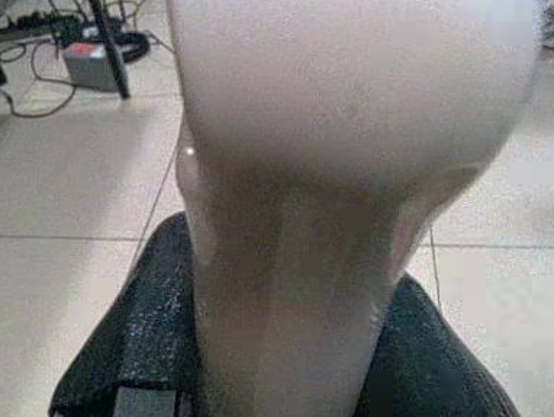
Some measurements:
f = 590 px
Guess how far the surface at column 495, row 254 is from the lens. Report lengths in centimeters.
Close to 99.6 cm.
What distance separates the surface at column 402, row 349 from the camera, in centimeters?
About 7.0 cm.
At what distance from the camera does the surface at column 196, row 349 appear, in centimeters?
The camera is 6.3 cm from the surface at column 196, row 349.
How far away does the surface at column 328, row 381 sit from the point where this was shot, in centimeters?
About 6.4 cm.
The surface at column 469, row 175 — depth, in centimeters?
The surface at column 469, row 175 sits about 7.2 cm away.
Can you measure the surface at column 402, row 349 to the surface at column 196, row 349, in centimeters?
Roughly 2.4 cm.
